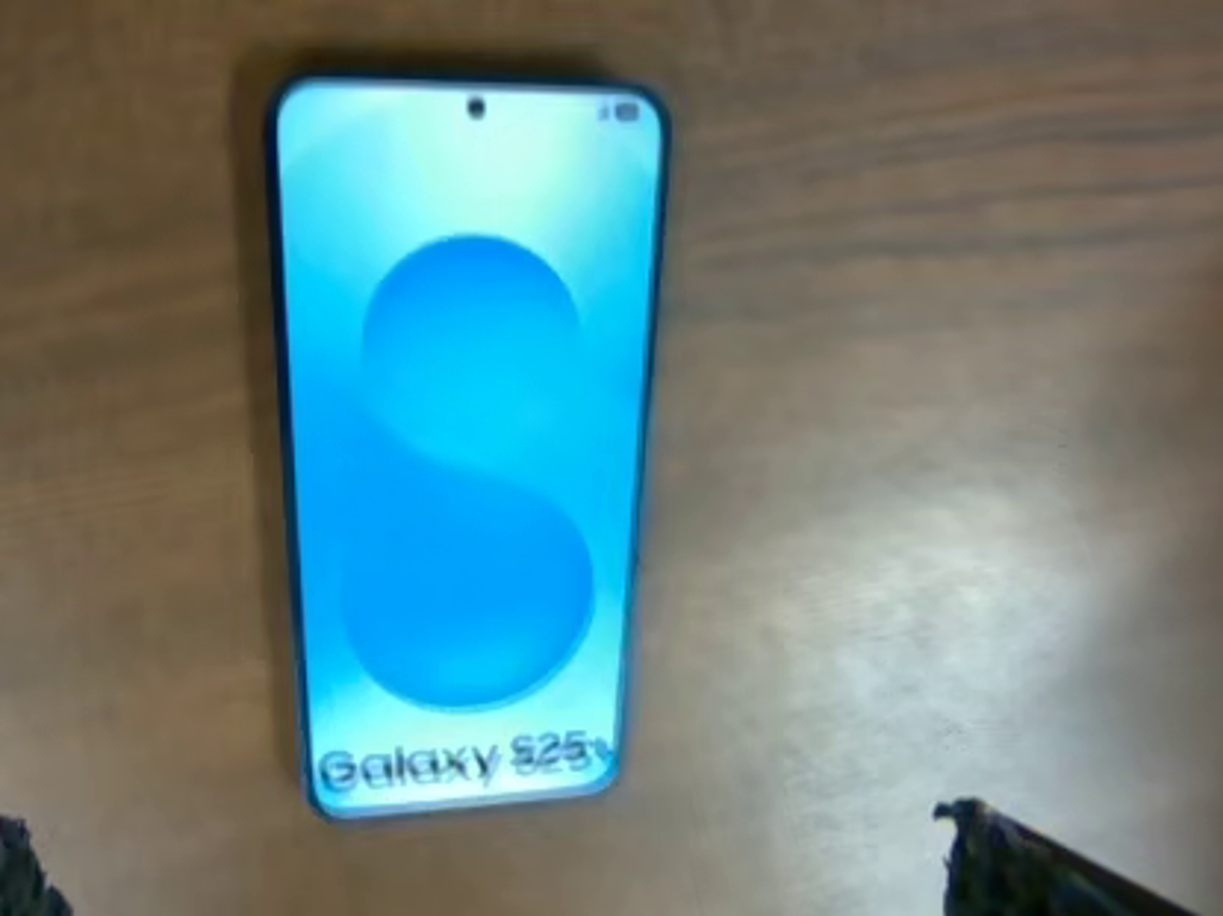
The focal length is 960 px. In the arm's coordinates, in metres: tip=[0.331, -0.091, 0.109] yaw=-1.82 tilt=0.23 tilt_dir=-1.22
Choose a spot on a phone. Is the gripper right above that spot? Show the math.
Phone: pixel (464, 189)
Going straight down, the gripper lands at: (397, 526)
Offset right in the image ≈ 0.013 m
Offset up in the image ≈ 0.066 m
Image right, in the arm's axes = (cos(yaw), sin(yaw)) = (cos(-1.82), sin(-1.82)) = (-0.247, -0.969)
Image up, in the arm's axes = (-sin(yaw), cos(yaw)) = (0.969, -0.247)
Move = offset right * image right + offset up * image up = 0.013 * (-0.247, -0.969) + 0.066 * (0.969, -0.247) = (0.061, -0.029) m
Target = tip + move = (0.331, -0.091) + (0.061, -0.029) = (0.392, -0.120) m
Length of the move = sqrt(0.061^2 + (-0.029)^2) = 0.068 m
Lined up (within 0.02 m)? 0.068 >= 0.02, so no
